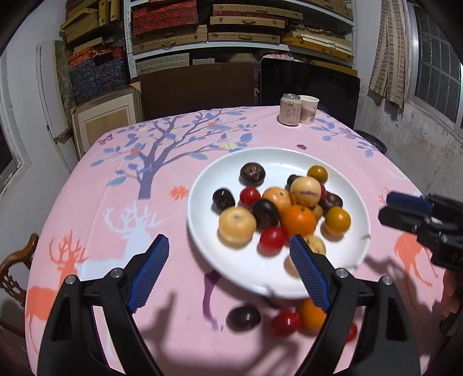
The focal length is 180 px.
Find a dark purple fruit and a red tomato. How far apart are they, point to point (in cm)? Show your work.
Dark purple fruit: at (266, 213), depth ≈ 19.9 cm
Red tomato: at (286, 323), depth ≈ 12.2 cm
Difference in the image plane ≈ 9.5 cm
Depth difference = 19.9 − 12.2 = 7.7 cm
Total distance = √(difference in the image plane² + depth difference²) = √(9.5² + 7.7²) = 12.2 cm
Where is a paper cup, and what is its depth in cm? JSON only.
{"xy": [309, 102], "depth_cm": 45.0}
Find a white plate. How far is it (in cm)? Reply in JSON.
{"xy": [264, 276], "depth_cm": 17.5}
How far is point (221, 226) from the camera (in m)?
0.195
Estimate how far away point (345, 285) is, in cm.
5.9
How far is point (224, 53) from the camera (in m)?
1.041
